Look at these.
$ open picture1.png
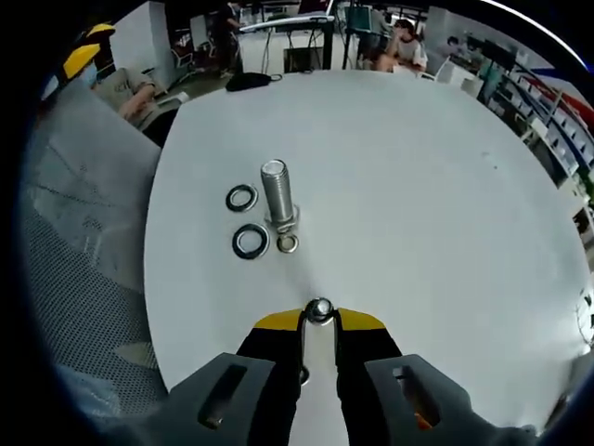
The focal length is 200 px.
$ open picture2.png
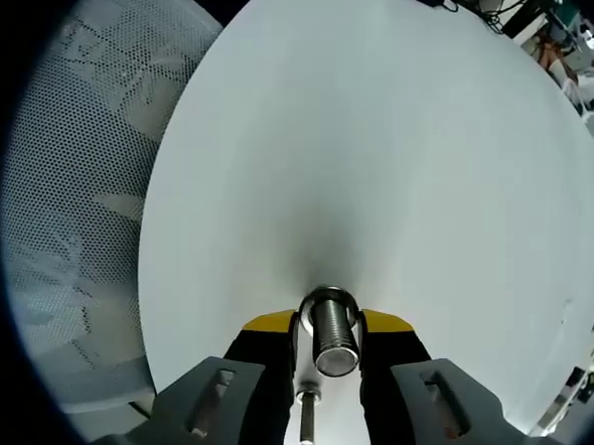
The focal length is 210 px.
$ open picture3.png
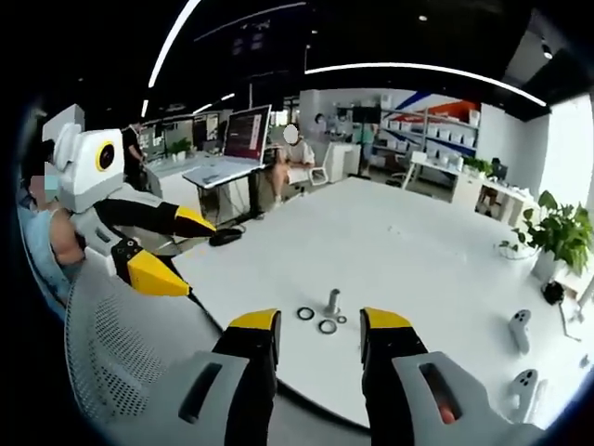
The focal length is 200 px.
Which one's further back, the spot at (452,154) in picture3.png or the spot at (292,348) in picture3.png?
the spot at (452,154) in picture3.png
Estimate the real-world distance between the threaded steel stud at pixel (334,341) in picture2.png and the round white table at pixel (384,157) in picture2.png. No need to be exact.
roughly 5 inches
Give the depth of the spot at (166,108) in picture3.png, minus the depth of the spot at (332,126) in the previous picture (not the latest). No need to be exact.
124 inches
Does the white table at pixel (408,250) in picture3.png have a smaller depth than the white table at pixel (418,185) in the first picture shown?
no
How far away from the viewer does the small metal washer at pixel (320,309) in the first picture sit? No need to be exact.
roughly 5 inches
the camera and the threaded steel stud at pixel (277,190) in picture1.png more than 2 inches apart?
yes
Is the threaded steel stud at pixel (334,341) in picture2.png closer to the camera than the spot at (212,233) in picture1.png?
yes
